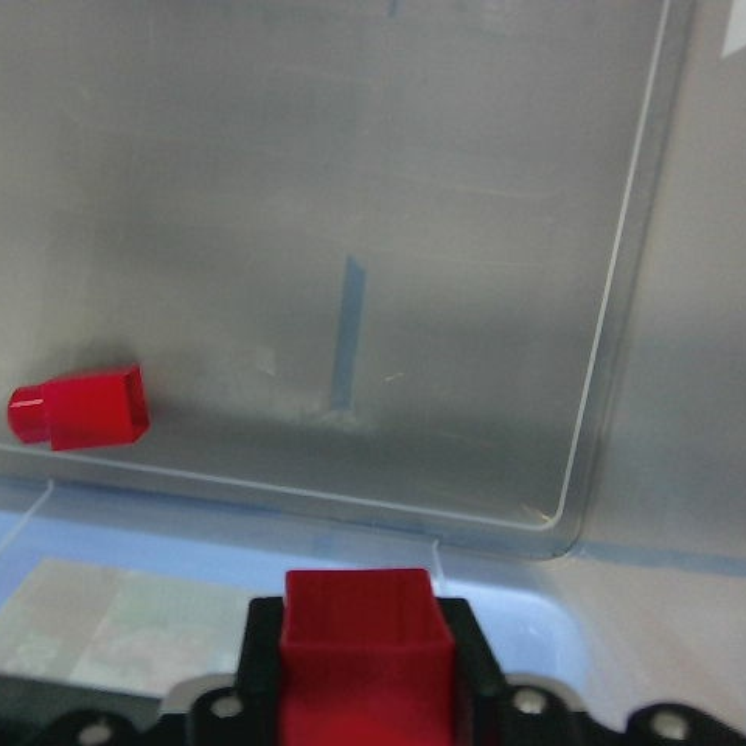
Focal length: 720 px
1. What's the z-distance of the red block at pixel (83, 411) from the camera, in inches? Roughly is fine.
12 in
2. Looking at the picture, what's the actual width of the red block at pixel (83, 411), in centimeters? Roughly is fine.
3 cm
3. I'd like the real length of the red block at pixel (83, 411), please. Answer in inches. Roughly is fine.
2 in
